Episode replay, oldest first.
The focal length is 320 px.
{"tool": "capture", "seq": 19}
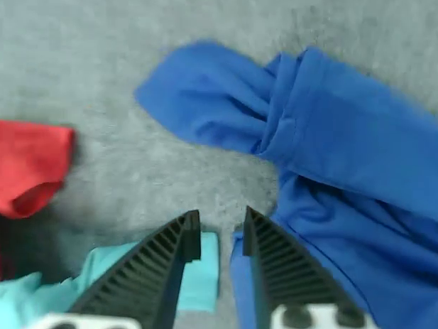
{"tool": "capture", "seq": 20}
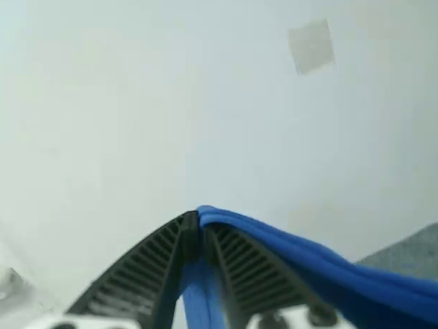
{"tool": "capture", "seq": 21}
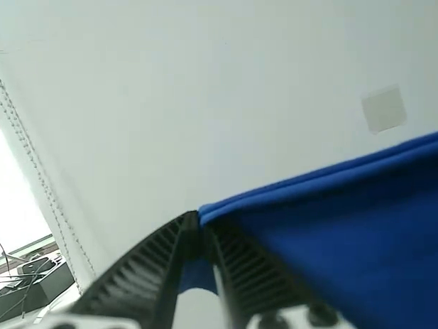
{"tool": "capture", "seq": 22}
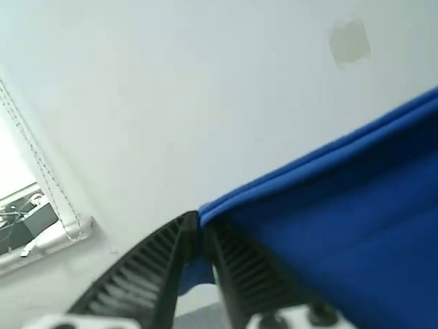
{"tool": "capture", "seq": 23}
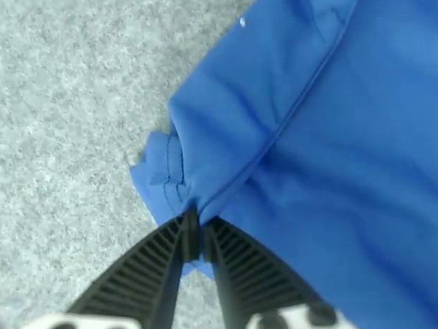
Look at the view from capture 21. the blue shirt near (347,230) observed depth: 15cm
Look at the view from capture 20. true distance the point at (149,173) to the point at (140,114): 9cm
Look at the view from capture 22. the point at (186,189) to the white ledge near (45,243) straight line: 30cm
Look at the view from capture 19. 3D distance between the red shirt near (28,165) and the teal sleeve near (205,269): 14cm
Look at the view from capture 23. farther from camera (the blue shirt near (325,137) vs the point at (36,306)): the point at (36,306)
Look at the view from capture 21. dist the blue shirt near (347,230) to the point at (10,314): 75cm
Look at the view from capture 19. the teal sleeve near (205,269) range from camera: 24cm
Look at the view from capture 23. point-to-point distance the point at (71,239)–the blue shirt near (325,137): 15cm
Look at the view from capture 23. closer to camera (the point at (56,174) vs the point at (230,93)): the point at (230,93)
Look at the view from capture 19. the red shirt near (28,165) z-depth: 21cm
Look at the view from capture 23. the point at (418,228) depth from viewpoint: 15cm
